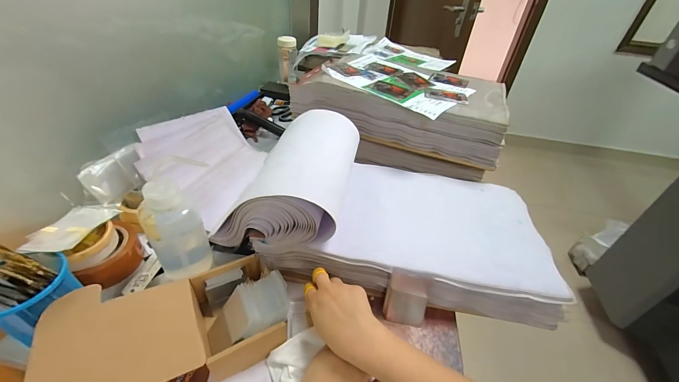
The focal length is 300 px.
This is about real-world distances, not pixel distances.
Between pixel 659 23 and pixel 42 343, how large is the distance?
2341 mm

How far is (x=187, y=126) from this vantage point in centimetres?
56.9

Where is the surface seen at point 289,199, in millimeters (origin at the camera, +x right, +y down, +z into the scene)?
(-65, 11, 388)

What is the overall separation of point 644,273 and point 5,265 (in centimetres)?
154.0

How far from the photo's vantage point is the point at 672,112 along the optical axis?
1.229 meters

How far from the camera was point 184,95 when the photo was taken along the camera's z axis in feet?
3.409

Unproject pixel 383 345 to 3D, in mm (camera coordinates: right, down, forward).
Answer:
(49, 174, 333)

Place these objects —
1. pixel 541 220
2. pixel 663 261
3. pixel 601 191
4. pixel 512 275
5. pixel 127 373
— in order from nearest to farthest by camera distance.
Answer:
pixel 127 373 → pixel 512 275 → pixel 663 261 → pixel 601 191 → pixel 541 220

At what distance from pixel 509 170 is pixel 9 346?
8.425ft

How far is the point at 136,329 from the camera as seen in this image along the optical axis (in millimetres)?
349

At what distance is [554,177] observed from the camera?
1.857 metres

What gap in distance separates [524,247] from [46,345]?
0.617 meters

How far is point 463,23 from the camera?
135.8cm

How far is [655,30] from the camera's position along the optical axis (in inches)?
55.30

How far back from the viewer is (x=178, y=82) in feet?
3.355

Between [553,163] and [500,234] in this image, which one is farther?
[553,163]

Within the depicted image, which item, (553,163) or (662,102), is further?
(553,163)

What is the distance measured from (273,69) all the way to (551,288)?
1.090m

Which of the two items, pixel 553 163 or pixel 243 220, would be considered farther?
pixel 553 163

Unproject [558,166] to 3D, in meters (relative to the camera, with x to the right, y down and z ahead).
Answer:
(1.396, -0.157, 1.882)

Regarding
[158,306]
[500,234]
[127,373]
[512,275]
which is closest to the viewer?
[127,373]

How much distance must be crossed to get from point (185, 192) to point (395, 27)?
6.369 ft

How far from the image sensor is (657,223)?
0.948 meters
